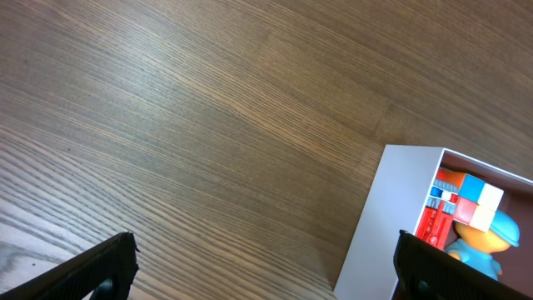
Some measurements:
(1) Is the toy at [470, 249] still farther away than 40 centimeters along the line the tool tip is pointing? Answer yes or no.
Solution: no
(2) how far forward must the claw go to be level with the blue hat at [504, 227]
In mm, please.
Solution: 157 millimeters
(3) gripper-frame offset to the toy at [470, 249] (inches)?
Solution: right: 9.3 inches, down: 6.6 inches and forward: 6.2 inches
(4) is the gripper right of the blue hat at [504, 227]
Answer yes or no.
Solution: no
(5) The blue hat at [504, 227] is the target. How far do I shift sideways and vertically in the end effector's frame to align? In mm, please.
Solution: right: 261 millimeters and down: 133 millimeters
